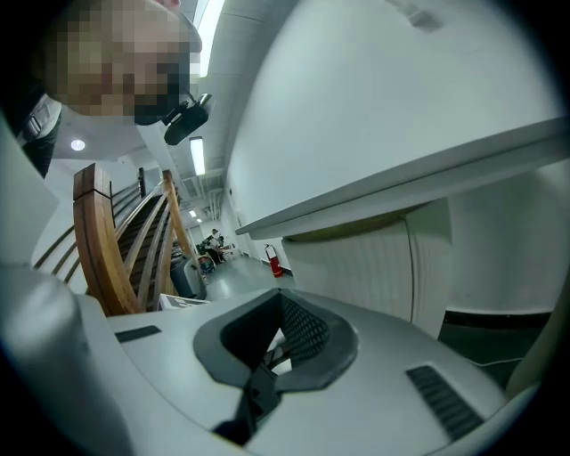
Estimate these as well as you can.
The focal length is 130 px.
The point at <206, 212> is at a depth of 14.8ft.
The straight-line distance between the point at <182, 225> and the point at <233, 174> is 4.4ft.
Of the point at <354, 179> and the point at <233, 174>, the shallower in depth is the point at <354, 179>.
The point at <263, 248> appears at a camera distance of 7.6ft.
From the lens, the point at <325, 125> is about 2.1ft away.
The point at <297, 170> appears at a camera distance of 3.1ft.
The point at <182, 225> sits 6.7ft from the camera.
